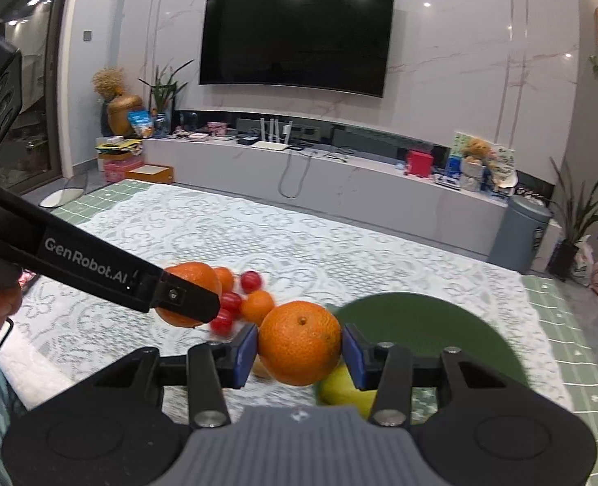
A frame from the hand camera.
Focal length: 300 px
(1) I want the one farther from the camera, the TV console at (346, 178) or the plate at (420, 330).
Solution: The TV console
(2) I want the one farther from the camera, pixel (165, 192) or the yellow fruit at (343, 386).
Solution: Pixel (165, 192)
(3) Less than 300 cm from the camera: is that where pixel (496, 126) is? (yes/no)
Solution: Yes
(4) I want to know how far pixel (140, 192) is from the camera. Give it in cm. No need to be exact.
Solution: 70 cm
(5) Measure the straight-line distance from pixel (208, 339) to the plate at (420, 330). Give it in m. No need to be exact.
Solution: 0.23 m
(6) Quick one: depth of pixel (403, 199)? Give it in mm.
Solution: 1558 mm
